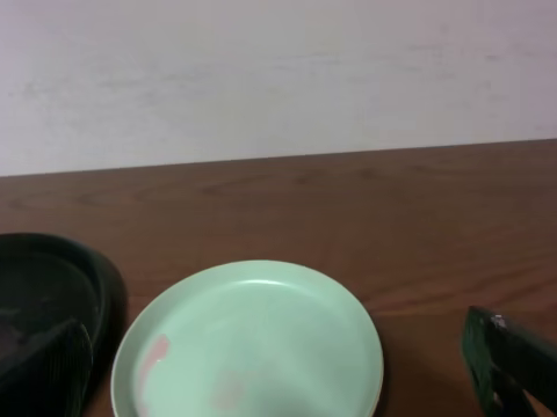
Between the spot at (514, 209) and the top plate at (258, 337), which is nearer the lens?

the top plate at (258, 337)

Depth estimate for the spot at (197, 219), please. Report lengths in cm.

about 48 cm

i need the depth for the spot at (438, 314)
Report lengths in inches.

about 12 in

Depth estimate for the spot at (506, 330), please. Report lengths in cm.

about 8 cm

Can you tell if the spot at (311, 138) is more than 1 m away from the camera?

no

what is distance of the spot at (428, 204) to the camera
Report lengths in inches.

about 18 in

